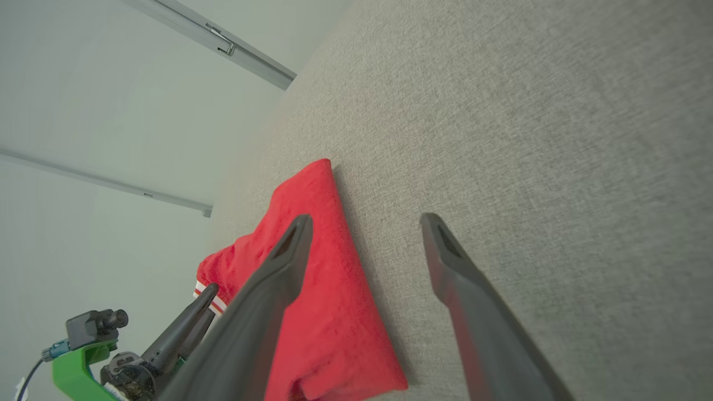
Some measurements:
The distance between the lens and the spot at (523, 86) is 12.2 cm.
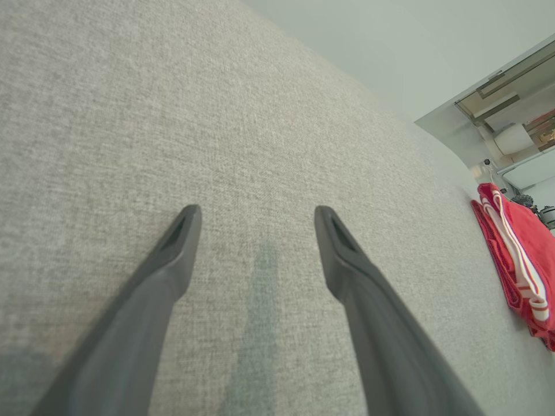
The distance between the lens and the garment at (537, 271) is 32.9 cm.
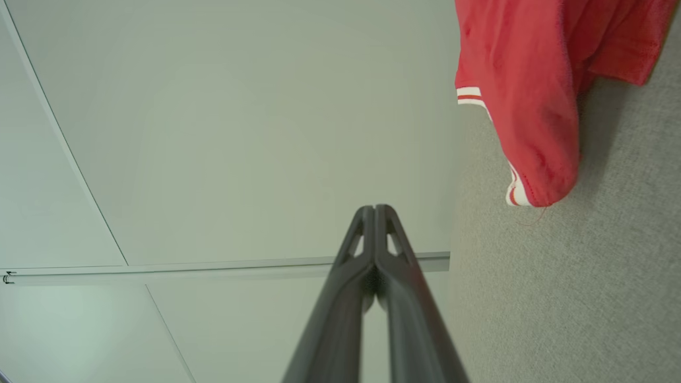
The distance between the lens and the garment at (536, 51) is 13.0 cm.
